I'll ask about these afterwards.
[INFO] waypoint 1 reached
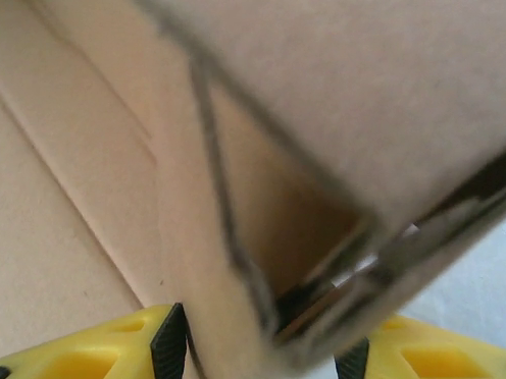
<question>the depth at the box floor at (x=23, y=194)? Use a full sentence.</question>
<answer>The depth of the box floor at (x=23, y=194) is 19.7 cm.</answer>
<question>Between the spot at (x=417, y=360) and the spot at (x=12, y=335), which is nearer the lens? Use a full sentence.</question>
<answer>Out of the spot at (x=12, y=335) and the spot at (x=417, y=360), closest to the camera is the spot at (x=417, y=360).</answer>
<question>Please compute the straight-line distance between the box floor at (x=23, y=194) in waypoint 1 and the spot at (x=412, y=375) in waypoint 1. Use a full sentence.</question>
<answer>A string stretched from the box floor at (x=23, y=194) in waypoint 1 to the spot at (x=412, y=375) in waypoint 1 would measure 19.4 cm.</answer>
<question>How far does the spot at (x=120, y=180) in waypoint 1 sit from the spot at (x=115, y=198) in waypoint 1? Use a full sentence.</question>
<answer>From the spot at (x=115, y=198) in waypoint 1 to the spot at (x=120, y=180) in waypoint 1 it is 0.9 cm.</answer>
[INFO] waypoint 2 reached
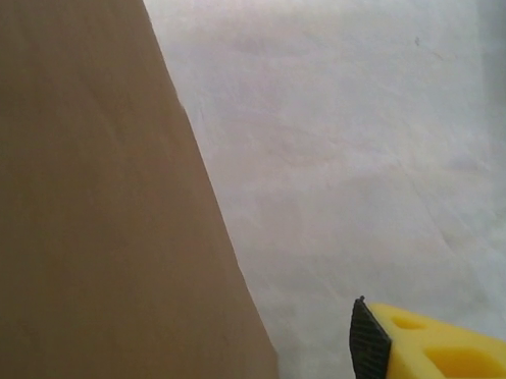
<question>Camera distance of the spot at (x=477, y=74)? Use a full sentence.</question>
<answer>Seen from the camera, the spot at (x=477, y=74) lies at a depth of 18.2 cm.</answer>
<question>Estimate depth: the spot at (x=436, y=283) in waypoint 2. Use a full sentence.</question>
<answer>The spot at (x=436, y=283) in waypoint 2 appears at a camera distance of 14.6 cm.</answer>
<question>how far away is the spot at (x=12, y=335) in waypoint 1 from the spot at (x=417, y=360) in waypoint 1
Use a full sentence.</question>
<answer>A straight line from the spot at (x=417, y=360) in waypoint 1 to the spot at (x=12, y=335) in waypoint 1 would be 17.2 cm long.</answer>
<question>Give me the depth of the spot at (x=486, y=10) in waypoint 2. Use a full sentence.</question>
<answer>Relative to the camera, the spot at (x=486, y=10) in waypoint 2 sits at a depth of 19.6 cm.</answer>
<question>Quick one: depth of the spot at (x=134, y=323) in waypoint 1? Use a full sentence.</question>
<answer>Seen from the camera, the spot at (x=134, y=323) in waypoint 1 lies at a depth of 8.0 cm.</answer>
